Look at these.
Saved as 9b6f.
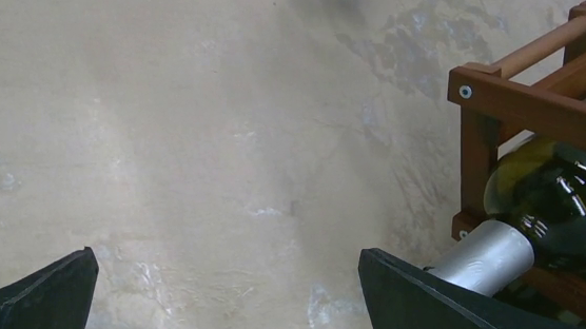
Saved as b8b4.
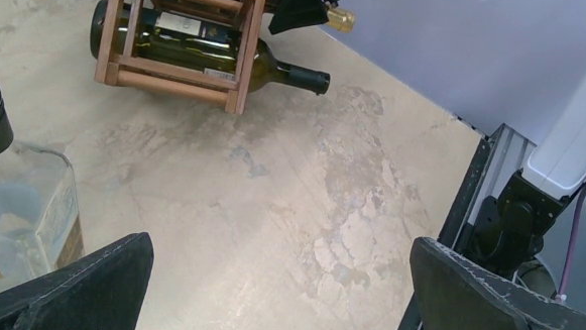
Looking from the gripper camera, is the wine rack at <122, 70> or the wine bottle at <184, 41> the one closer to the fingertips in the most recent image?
wine rack
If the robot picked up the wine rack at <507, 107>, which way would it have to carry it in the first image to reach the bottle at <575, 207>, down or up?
down
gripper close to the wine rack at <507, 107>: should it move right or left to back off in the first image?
left
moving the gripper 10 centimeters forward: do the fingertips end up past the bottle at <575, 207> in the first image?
yes
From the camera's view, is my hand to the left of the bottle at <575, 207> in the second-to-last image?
yes
